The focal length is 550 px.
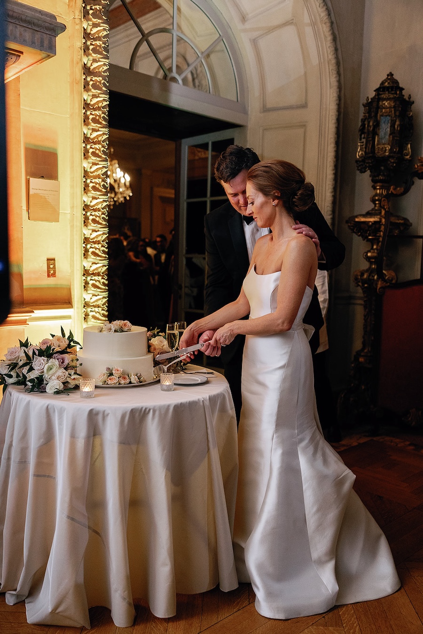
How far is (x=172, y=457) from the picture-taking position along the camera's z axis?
6.57ft

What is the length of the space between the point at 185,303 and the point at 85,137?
2413 millimetres

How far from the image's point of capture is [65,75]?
3107 millimetres

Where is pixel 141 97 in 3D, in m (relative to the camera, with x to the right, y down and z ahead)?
(-0.51, -1.60, 4.02)

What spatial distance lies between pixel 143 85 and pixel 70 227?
4.78ft

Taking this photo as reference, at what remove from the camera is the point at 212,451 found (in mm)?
2051

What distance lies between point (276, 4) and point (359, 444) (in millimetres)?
3750

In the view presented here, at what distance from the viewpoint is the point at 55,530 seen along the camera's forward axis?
6.32ft

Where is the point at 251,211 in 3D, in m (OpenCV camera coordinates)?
(0.17, -0.45, 2.35)

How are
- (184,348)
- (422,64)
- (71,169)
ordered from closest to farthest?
(184,348), (71,169), (422,64)

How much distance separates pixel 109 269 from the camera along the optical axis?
653 centimetres

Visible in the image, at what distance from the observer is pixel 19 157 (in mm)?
2973

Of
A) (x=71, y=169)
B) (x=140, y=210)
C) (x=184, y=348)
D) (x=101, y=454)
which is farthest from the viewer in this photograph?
(x=140, y=210)

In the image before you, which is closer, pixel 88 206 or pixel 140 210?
pixel 88 206

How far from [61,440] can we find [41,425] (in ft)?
0.32

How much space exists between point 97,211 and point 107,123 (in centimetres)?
52

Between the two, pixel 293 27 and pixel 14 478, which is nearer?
pixel 14 478

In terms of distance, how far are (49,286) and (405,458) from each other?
276 cm

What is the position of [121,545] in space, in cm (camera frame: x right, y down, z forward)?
(-31, 78, 188)

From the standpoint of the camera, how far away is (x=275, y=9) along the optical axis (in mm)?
4738

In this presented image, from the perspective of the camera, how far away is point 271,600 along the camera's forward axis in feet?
6.85

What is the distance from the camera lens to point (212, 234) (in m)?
3.14

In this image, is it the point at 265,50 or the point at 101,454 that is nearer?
the point at 101,454
